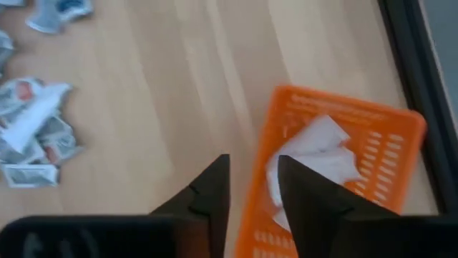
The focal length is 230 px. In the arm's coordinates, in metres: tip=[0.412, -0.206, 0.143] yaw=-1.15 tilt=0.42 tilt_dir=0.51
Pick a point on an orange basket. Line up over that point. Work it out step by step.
Orange basket: pixel (383, 128)
Spot straight below the gripper: (243, 154)
Error right in the picture: about 0.118 m
Error up in the picture: about 0.024 m
Picture right, in the arm's axes = (cos(yaw), sin(yaw)) = (cos(-1.15), sin(-1.15)) = (0.408, -0.913)
Picture up, in the arm's axes = (-sin(yaw), cos(yaw)) = (0.913, 0.408)
Move = error right * picture right + error up * picture up = 0.118 * (0.408, -0.913) + 0.024 * (0.913, 0.408) = (0.070, -0.098) m
New position = tip + move = (0.412, -0.206) + (0.070, -0.098) = (0.482, -0.304) m
Length of the move = sqrt(0.070^2 + (-0.098)^2) = 0.120 m
Already lined up (within 0.02 m)? 0.120 >= 0.02, so no
